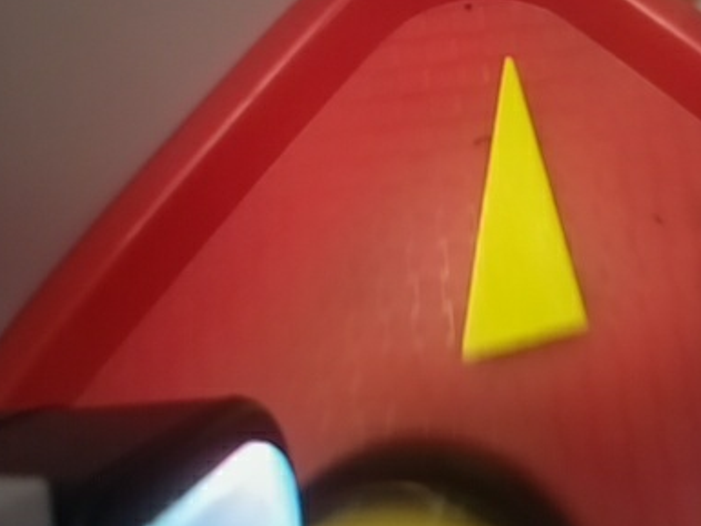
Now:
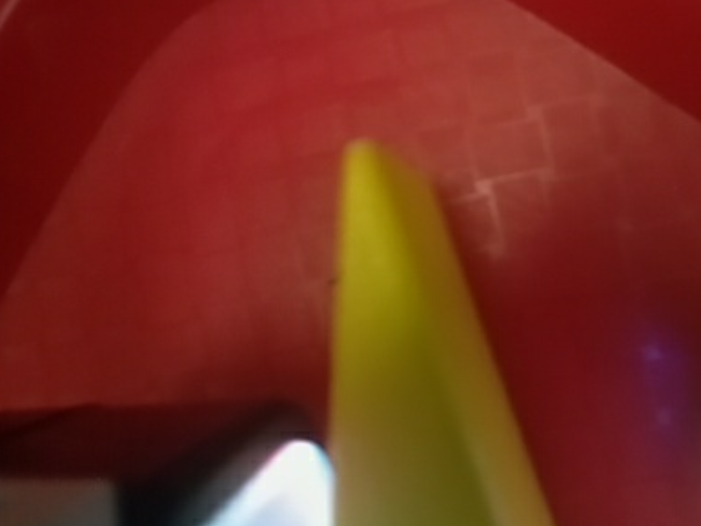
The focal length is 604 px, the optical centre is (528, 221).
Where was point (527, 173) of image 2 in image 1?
[573, 102]
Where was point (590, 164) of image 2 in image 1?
[603, 101]
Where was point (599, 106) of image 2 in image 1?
[610, 76]
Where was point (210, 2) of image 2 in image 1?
[428, 10]
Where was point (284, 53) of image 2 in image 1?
[463, 37]
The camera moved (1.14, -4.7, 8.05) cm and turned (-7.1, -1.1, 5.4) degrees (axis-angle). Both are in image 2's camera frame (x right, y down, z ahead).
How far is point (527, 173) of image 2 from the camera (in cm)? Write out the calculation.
In image 1: (573, 102)
Lens distortion: small
Corrected for the turn = (573, 102) rotated by (7.1, 1.1, -5.4) degrees = (571, 17)
Shift in y = 17 - 173 = -156 px
Pixels from centre = 17 - 221 = -204 px
Depth = (focal length · move down - pixels from centre · move ahead) / shift = (604 · (-4.7) - (-204) · 8.05) / (-156) = (-2838.8 - (-1642.2)) / (-156) = -1196.6 / (-156) = 7.7 cm
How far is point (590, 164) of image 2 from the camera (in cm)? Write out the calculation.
In image 1: (603, 101)
Lens distortion: small
Corrected for the turn = (603, 101) rotated by (7.1, 1.1, -5.4) degrees = (602, 13)
Shift in y = 13 - 164 = -151 px
Pixels from centre = 13 - 221 = -208 px
Depth = (focal length · move down - pixels from centre · move ahead) / shift = (604 · (-4.7) - (-208) · 8.05) / (-151) = (-2838.8 - (-1674.4)) / (-151) = -1164.4 / (-151) = 7.7 cm
